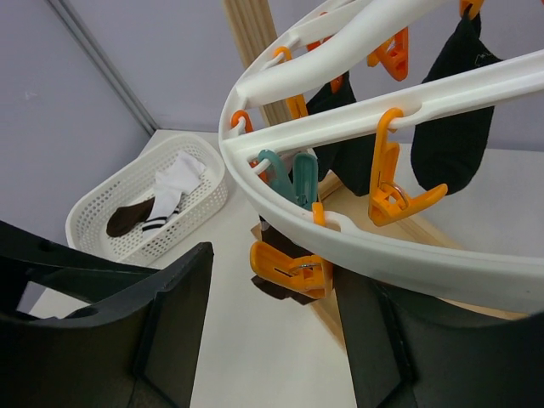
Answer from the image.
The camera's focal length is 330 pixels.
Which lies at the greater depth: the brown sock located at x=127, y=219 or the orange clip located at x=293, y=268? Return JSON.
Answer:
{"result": "brown sock"}
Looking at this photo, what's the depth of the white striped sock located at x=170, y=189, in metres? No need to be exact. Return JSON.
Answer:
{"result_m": 0.78}
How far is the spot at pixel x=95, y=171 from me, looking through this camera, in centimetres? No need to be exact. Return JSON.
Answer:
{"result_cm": 86}
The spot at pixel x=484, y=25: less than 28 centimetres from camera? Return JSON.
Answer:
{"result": false}
